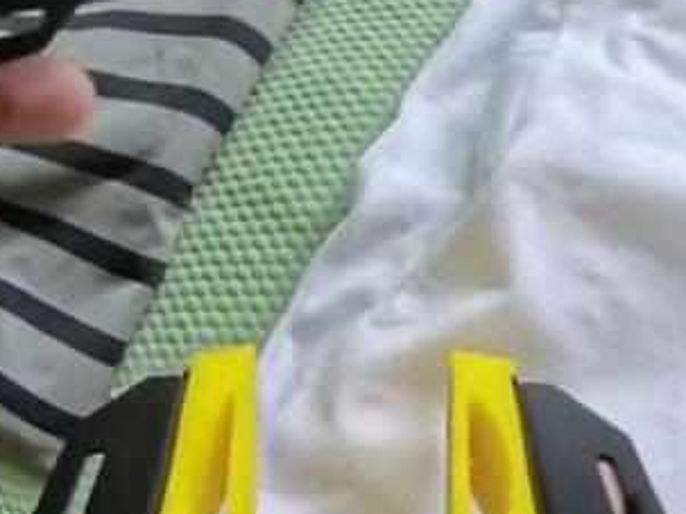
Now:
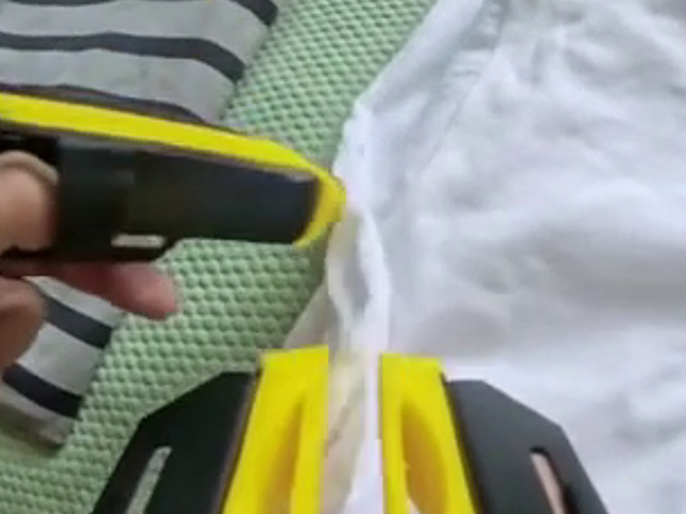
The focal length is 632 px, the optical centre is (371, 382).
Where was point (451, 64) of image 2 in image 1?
[513, 46]
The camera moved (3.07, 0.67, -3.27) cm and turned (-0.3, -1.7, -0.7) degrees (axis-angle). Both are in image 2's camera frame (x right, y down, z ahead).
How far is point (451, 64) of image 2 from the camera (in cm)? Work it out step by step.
Same point in image 1: (513, 46)
Lens distortion: too large to triangulate
Depth ≈ 27.9 cm
